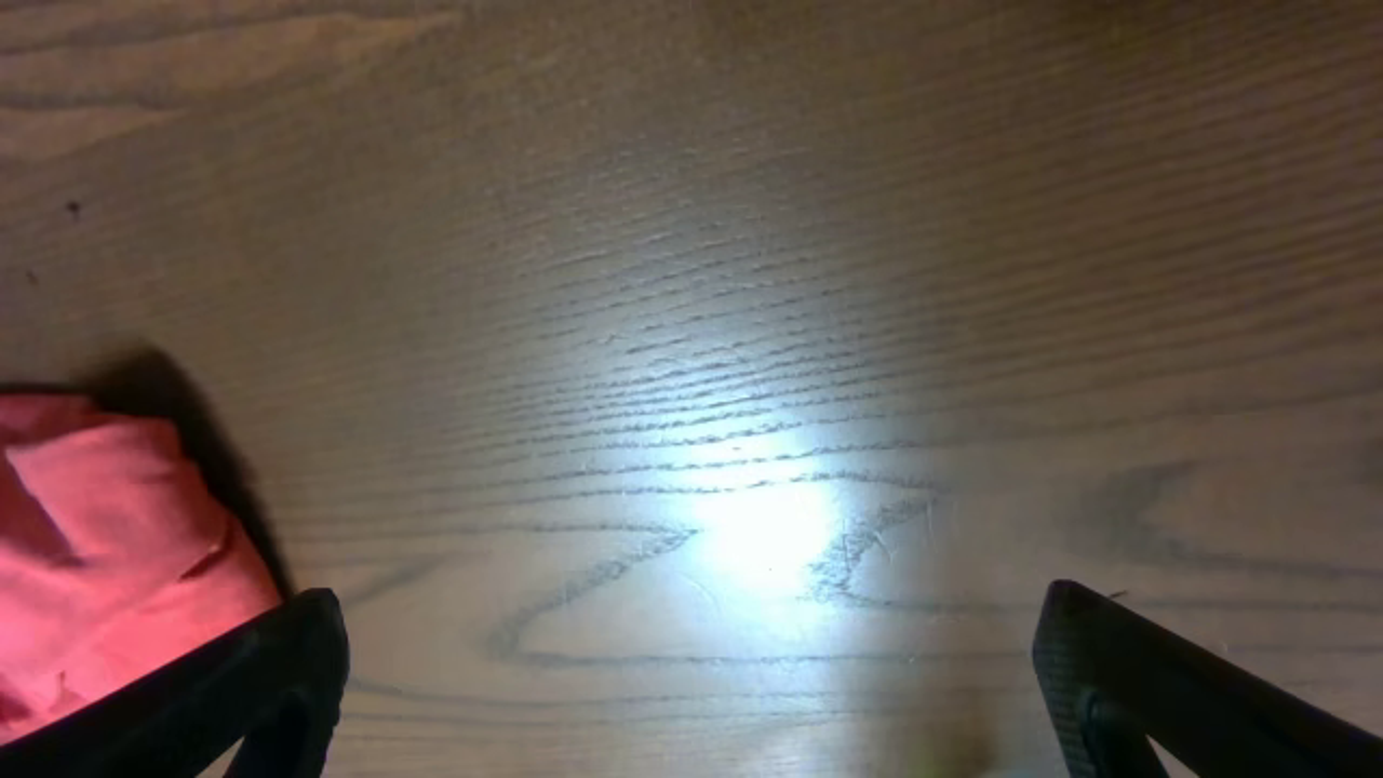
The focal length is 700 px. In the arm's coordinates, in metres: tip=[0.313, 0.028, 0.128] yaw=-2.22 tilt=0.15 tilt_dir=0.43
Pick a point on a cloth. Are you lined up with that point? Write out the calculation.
Cloth: pixel (132, 565)
Going straight down, the gripper lands at: (746, 342)
Offset right in the image ≈ -0.220 m
Offset up in the image ≈ -0.085 m
Image right, in the arm's axes = (cos(yaw), sin(yaw)) = (cos(-2.22), sin(-2.22)) = (-0.605, -0.797)
Image up, in the arm's axes = (-sin(yaw), cos(yaw)) = (0.797, -0.605)
Move = offset right × image right + offset up × image up = -0.220 × (-0.605, -0.797) + (-0.085) × (0.797, -0.605) = (0.065, 0.227) m
Target = tip + move = (0.313, 0.028) + (0.065, 0.227) = (0.378, 0.255) m
Length of the move = √(0.065² + 0.227²) = 0.236 m
Lined up (within 0.02 m)? 0.236 ≥ 0.02, so no
